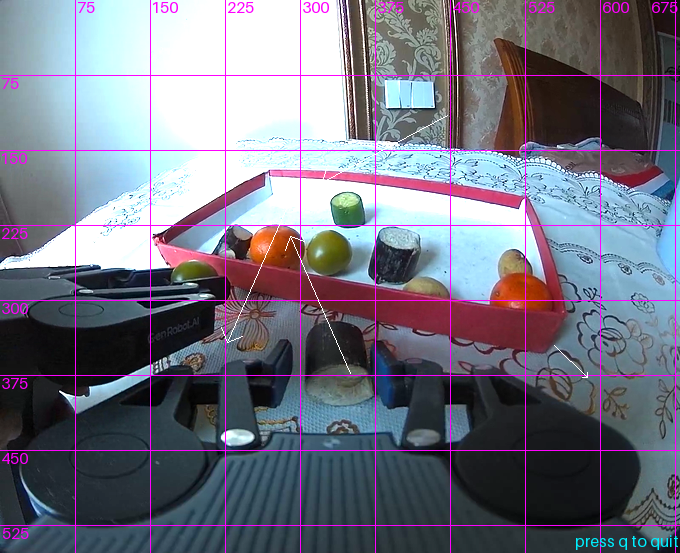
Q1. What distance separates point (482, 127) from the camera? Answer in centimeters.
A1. The camera is separated from point (482, 127) by 102.0 cm.

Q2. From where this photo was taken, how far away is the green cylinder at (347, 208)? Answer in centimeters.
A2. The green cylinder at (347, 208) is at a depth of 29.4 cm.

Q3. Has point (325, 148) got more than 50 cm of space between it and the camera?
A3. yep

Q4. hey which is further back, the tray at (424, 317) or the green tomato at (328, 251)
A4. Ranking the tray at (424, 317) and the green tomato at (328, 251) by depth, the farther comes out as the green tomato.

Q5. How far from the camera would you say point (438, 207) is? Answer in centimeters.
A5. The range from the camera to point (438, 207) is 32.3 cm.

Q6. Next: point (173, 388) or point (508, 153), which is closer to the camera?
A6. Out of point (173, 388) and point (508, 153), closest to the camera is point (173, 388).

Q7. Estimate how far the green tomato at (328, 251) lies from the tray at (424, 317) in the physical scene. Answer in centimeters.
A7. distance from the tray at (424, 317) to the green tomato at (328, 251) is roughly 8.8 cm

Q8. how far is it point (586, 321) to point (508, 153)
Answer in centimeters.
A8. The estimated distance from point (508, 153) to point (586, 321) is 107.8 cm.

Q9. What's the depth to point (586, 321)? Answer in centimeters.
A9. From the viewpoint of this photo, point (586, 321) is 17.5 cm away.

